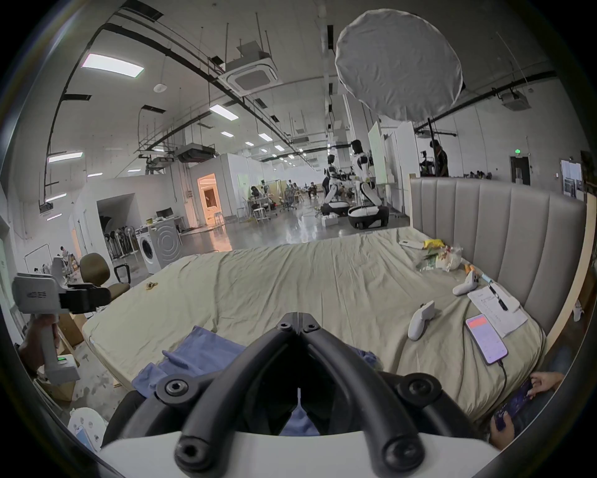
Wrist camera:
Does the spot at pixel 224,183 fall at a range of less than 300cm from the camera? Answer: no
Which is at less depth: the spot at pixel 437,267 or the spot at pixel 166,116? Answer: the spot at pixel 437,267
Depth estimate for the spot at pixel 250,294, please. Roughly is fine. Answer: 68cm
